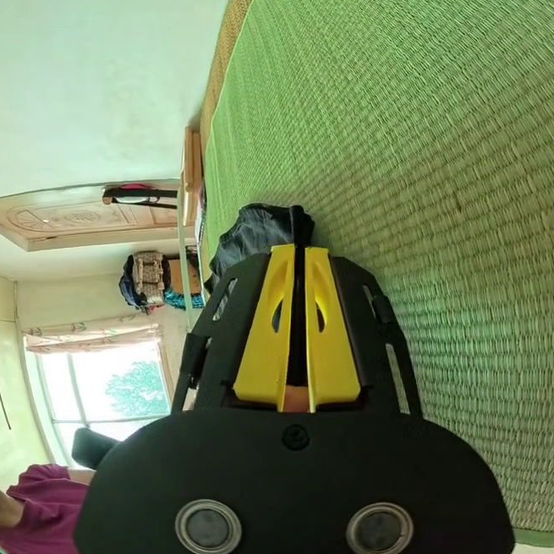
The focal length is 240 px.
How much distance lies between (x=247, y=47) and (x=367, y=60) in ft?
1.233

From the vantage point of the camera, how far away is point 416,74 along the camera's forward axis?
8.5 cm

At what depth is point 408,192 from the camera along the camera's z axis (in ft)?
0.374

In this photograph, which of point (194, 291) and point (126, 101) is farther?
point (194, 291)

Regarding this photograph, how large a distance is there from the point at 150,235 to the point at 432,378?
99.80 inches

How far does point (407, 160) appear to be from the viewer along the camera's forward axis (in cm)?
11.0

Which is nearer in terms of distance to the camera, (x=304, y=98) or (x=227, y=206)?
(x=304, y=98)

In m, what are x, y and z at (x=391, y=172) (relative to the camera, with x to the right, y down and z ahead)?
(0.069, -0.063, 0.123)

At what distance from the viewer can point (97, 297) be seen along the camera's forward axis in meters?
2.707

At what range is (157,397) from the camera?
9.933 feet

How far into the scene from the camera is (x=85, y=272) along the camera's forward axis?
257.1cm

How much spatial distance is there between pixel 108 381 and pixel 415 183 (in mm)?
4001

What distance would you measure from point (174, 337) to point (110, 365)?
43.04 inches

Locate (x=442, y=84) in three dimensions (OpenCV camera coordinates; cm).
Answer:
(8.3, -9.6, 7.4)

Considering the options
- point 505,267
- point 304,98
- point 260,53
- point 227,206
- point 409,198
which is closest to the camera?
point 505,267

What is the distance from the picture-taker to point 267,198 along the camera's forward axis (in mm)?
310

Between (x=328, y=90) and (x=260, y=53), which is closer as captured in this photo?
(x=328, y=90)

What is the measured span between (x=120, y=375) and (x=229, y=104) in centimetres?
369.9

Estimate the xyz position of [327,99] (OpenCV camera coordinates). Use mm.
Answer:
(41, -150, 162)

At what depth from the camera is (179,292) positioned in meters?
2.600

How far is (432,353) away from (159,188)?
1629 millimetres

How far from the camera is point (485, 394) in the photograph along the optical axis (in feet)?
0.262

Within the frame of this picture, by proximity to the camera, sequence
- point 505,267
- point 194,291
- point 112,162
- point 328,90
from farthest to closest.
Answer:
point 194,291 → point 112,162 → point 328,90 → point 505,267
